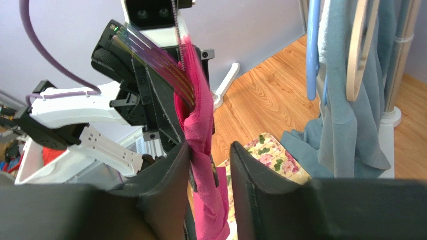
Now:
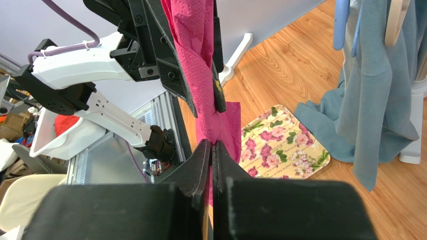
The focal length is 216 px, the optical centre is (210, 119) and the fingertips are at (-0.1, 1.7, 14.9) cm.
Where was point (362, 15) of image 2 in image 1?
[328, 76]
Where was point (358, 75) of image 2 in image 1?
[330, 119]
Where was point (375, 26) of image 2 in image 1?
[338, 86]
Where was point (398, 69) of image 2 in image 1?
[363, 114]
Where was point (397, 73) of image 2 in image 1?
[363, 117]
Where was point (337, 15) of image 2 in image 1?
[308, 72]
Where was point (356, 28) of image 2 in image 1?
[324, 84]
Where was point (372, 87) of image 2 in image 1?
[341, 132]
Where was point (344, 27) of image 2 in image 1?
[315, 80]
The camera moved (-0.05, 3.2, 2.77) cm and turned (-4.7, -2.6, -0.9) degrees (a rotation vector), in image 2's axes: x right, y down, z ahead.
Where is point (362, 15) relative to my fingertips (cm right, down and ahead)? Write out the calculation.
Match in image 1: (328, 76)
Lens distortion: small
Without the rotation = (328, 76) rotated by (4.7, 2.6, 0.9) degrees = (344, 58)
Shift in y = 58 - 15 = 43 px
Pixels from centre = 58 - 119 = -61 px
Depth = (focal length * move down - pixels from centre * move ahead) / shift = (216 * 3.2 - (-61) * 2.77) / 43 = (691.2 - (-168.97)) / 43 = 860.17 / 43 = 20.0 cm
Right of the camera ≈ 14.3 cm
Down from the camera ≈ -9.8 cm
Offset = (right, down, depth) - fingertips = (14.3, -9.8, 20.0) - (-0.1, 1.7, 14.9) = (14.4, -11.5, 5.1) cm
Is that point where the fingertips would close? no
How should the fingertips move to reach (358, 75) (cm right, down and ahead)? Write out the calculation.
Match in image 1: (330, 119)
Lens distortion: small
Without the rotation = (330, 119) rotated by (4.7, 2.6, 0.9) degrees = (344, 103)
Shift in y = 103 - 75 = 28 px
Pixels from centre = 103 - 119 = -16 px
Depth = (focal length * move down - pixels from centre * move ahead) / shift = (216 * 3.2 - (-16) * 2.77) / 28 = (691.2 - (-44.32)) / 28 = 735.52 / 28 = 26.3 cm
Right of the camera ≈ 18.3 cm
Down from the camera ≈ -5.4 cm
Offset = (right, down, depth) - fingertips = (18.3, -5.4, 26.3) - (-0.1, 1.7, 14.9) = (18.4, -7.1, 11.4) cm
Is that point where the fingertips would close? no
